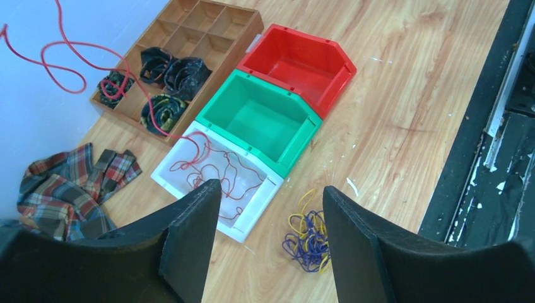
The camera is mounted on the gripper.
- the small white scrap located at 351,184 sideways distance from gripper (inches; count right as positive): 5
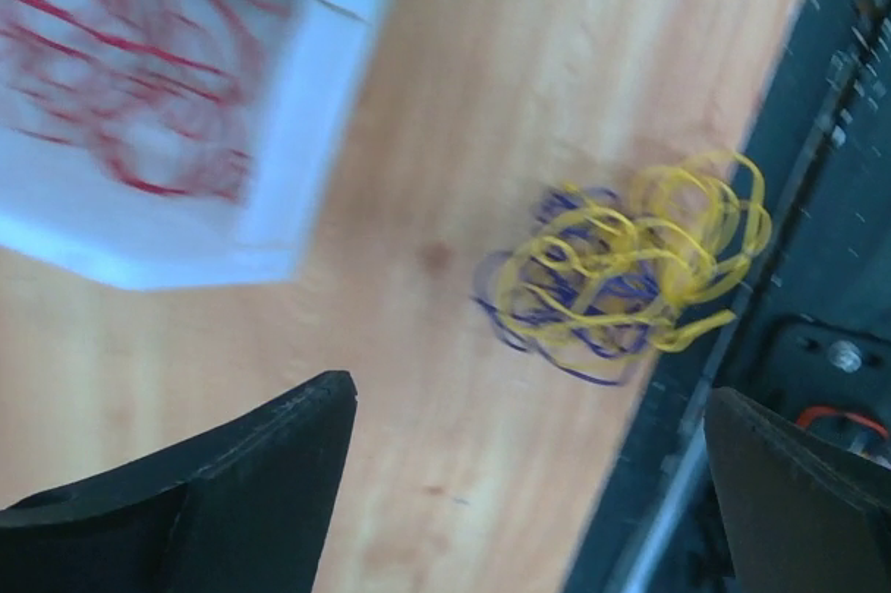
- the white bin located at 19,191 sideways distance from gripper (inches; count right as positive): -7
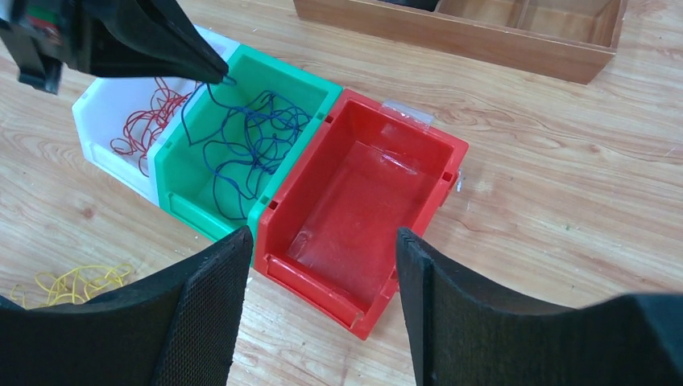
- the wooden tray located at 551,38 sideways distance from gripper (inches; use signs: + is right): 8
